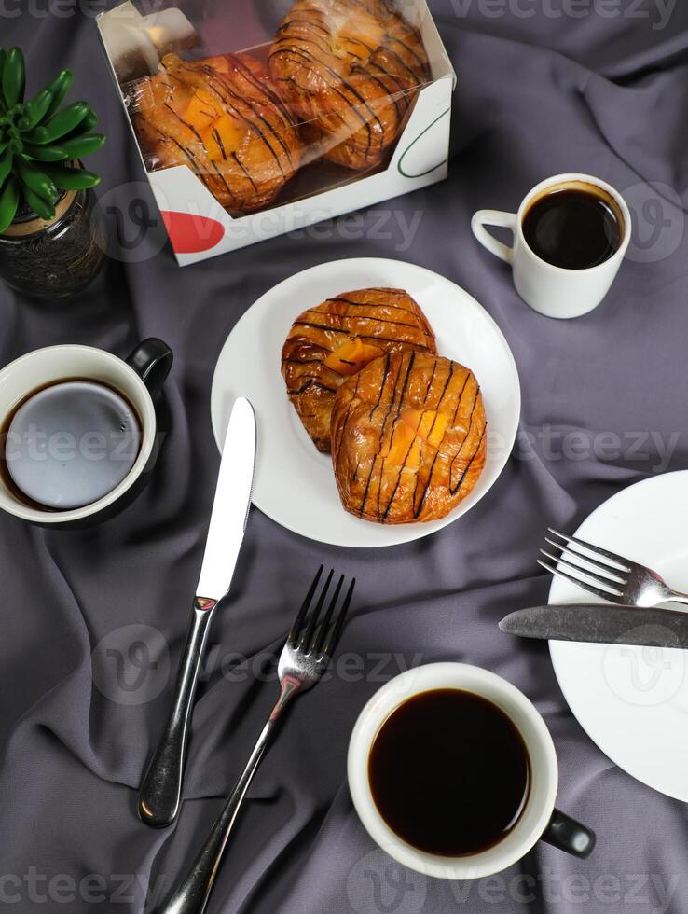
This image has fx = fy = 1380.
Using depth, how far is the spot at (x=255, y=477) from the white plate with pastries at (x=297, y=453), in millimeters? Answer in JSON. -> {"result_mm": 27}
Check whether the distance from the camera to the danish pastry at (x=408, y=438) exceeds 340 mm. Answer in JSON. -> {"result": true}
Please tell me the depth of the white plate with pastries at (x=297, y=453) as seen from the camera. I need it in millimeters. Answer in JSON. -> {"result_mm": 732}
From where this photo was taken, how far away is the stainless steel knife at (x=205, y=606), in millimeters? Answer in JSON. -> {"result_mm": 719}
How far do you reckon the danish pastry at (x=408, y=438) is from the stainless steel knife at (x=205, y=606), in millimeters? Answer in JSON. -> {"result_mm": 141}
Checking: how far is the spot at (x=276, y=727) from my camera right now, in millimeters? Answer in JSON. -> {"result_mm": 709}
Estimate the camera's range to the spot at (x=280, y=178). I need it in millimeters. Answer in JSON. -> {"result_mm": 737}
What is the depth value of the spot at (x=255, y=477), in millimeters? Answer in JSON. -> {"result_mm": 722}
